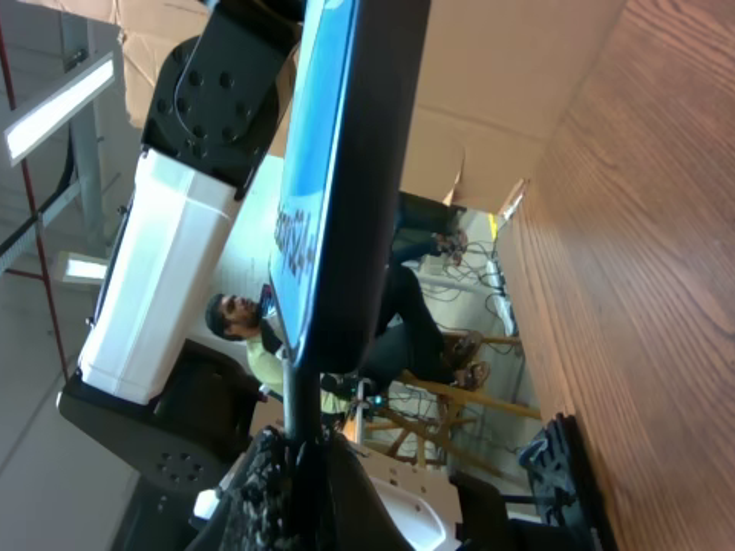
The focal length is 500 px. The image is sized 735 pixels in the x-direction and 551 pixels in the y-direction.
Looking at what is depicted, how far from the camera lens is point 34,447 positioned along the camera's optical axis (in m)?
3.662

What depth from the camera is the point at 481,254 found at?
121.15 inches

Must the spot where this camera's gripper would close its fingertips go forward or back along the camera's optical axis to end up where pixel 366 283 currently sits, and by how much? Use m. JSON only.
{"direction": "back", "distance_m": 0.031}

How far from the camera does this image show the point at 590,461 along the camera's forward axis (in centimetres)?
52.2

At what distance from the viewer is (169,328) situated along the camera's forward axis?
288mm

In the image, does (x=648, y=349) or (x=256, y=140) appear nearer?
(x=256, y=140)

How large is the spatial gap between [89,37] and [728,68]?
369.7 centimetres

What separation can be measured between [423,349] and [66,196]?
2.906 meters

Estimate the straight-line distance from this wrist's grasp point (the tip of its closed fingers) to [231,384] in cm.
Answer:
30.7

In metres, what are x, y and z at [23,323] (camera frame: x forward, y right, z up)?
(3.488, -2.596, -0.366)

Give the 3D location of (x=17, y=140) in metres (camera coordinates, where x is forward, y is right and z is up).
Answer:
(2.365, -1.800, 0.699)

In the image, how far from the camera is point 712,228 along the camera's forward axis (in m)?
0.450

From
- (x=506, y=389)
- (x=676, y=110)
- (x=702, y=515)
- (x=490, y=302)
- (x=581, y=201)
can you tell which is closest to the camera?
(x=702, y=515)

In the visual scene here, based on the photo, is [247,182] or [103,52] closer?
[247,182]

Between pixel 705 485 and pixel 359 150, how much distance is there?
45.1cm

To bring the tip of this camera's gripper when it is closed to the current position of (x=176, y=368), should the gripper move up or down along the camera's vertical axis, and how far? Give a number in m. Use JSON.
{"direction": "down", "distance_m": 0.034}

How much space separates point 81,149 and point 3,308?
1284 millimetres

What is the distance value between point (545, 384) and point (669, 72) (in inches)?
14.57

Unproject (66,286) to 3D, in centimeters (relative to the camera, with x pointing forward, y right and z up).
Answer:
(390.0, -251.3, -9.6)

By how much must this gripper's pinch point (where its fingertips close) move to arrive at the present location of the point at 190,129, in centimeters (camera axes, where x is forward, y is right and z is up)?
(12.6, -7.1, 10.2)

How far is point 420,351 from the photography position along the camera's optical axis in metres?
2.264

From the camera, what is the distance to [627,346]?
0.513 m

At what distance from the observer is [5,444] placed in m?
3.497

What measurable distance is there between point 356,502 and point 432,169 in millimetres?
811

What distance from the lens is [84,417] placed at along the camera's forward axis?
30.9 centimetres

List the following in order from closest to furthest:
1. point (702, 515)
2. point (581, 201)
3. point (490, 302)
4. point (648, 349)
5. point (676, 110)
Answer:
1. point (702, 515)
2. point (648, 349)
3. point (676, 110)
4. point (581, 201)
5. point (490, 302)

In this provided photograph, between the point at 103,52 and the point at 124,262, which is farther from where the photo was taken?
the point at 103,52
